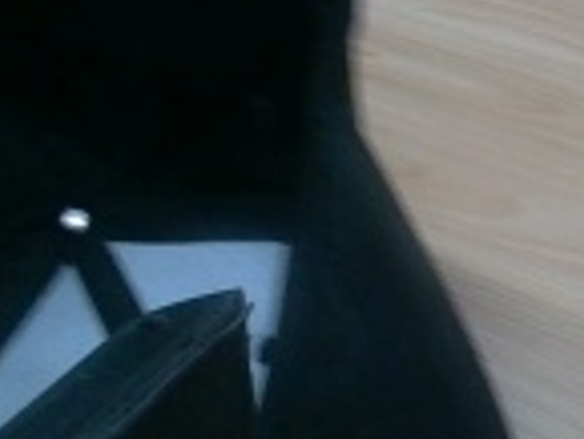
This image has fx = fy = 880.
distance to the spot at [424, 18] minus distance to the spot at [235, 259] = 13.6 centimeters
the spot at [163, 376] z distance from camera = 7.9 centimeters
viewer distance to the spot at [416, 207] = 32.4 centimeters
distance from the spot at [235, 259] to the spot at [380, 26] = 18.2 centimeters
relative depth the spot at [380, 26] wrt the spot at [118, 287] = 13.3 centimeters
distance from camera to the spot at [577, 348] = 25.7 centimeters
